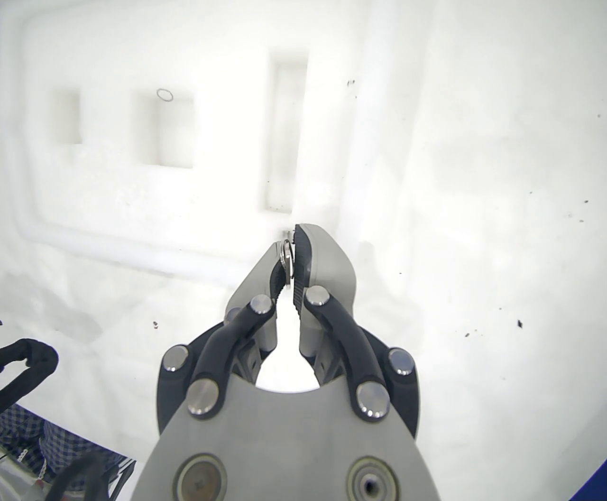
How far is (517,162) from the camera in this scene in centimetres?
15.1

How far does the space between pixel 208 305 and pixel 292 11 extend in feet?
0.802

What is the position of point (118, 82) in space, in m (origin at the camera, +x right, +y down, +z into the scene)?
(-0.131, -0.116, 0.157)

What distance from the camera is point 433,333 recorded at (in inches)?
7.73

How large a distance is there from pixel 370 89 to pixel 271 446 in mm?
172

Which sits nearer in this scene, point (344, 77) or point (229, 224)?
point (344, 77)

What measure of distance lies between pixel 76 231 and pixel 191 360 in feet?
0.722

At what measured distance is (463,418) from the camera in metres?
0.215

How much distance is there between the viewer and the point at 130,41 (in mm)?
147

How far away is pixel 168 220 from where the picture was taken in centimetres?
18.2

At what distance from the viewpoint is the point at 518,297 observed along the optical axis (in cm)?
17.6

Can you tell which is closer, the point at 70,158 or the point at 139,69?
the point at 139,69

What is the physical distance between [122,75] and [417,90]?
210 mm

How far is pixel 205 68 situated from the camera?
0.146 meters

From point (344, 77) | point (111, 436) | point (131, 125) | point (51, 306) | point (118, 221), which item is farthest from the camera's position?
point (111, 436)

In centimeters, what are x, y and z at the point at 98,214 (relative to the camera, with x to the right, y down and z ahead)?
(-17.1, -2.3, 19.0)

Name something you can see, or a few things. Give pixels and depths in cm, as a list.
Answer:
- key (285, 259): 11.7 cm

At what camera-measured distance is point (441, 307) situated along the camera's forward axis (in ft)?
0.614
